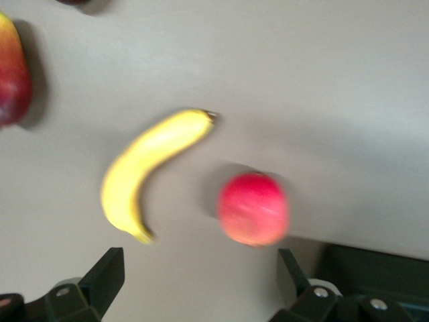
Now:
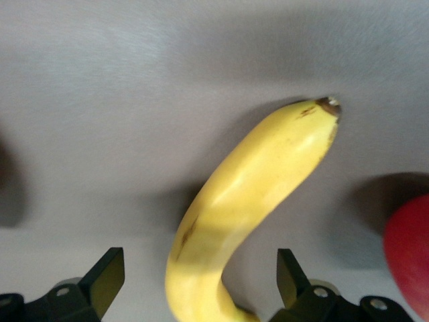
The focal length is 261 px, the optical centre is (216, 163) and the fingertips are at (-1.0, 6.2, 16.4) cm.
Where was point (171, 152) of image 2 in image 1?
[133, 115]
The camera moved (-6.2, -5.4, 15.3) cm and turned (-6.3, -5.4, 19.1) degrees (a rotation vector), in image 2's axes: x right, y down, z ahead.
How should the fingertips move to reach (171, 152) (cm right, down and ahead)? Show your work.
Same point in image 1: (133, 115)
Lens distortion: small
With the camera's turn undone = (133, 115) rotated by (6.3, 5.4, -19.1) degrees = (142, 113)
Shift in y = 113 - 152 = -39 px
Pixels from centre = 113 - 163 = -50 px
Depth = (focal length × move down - pixels from centre × move ahead) / shift = (261 × (-5.4) - (-50) × 15.3) / (-39) = (-1409.4 - (-765)) / (-39) = -644.4 / (-39) = 16.5 cm
Right of the camera = (x - centre x) × depth / focal length = (171 - 216) × 16.5 / 261 = -2.8 cm
Down from the camera = (y - centre y) × depth / focal length = (152 - 163) × 16.5 / 261 = -0.7 cm
From the fingertips = (right, down, depth) - fingertips = (-2.8, -0.7, 16.5) - (-1.0, 6.2, 16.4) = (-1.8, -6.9, 0.1) cm
Between the fingers? no
